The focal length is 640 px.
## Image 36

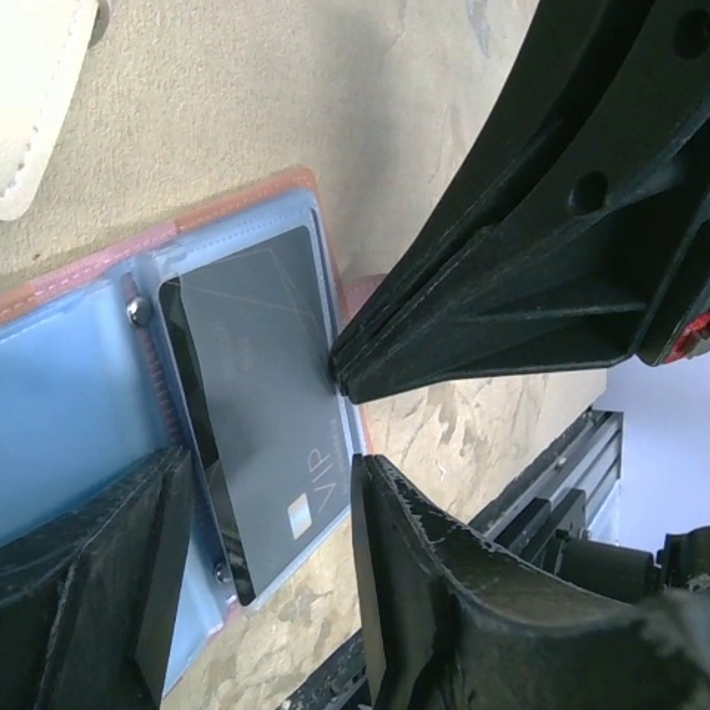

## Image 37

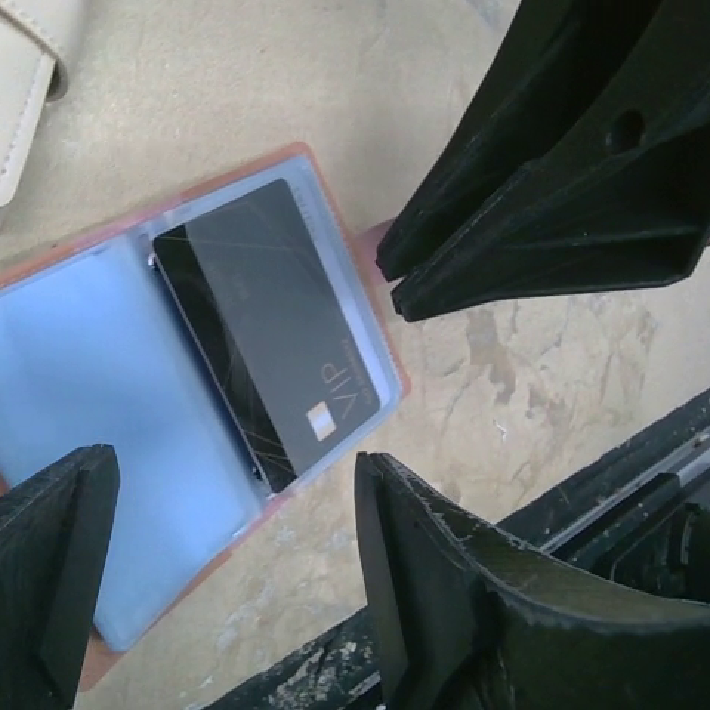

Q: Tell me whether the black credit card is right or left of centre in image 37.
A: left
